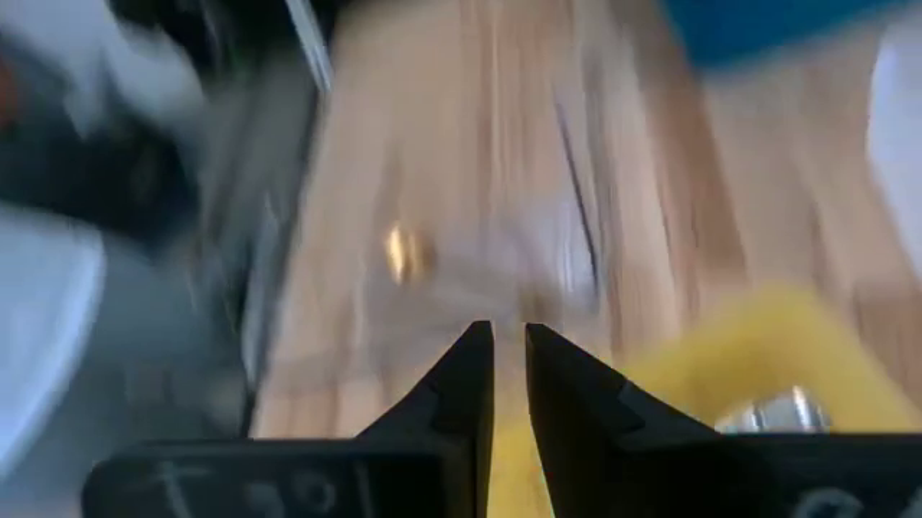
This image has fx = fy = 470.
lateral correction for the yellow tray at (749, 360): right
TCP to the yellow tray along tool axis: 13.2 cm
the yellow tray vertical alignment error from the tool axis, hand camera: down: 9.2 cm
